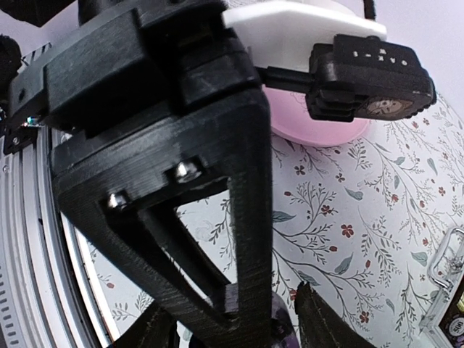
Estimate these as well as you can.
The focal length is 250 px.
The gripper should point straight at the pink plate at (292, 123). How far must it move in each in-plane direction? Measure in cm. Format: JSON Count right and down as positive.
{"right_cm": 7.9, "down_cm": -1.1}
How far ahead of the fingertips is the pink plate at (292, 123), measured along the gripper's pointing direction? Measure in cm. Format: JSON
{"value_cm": 25.4}
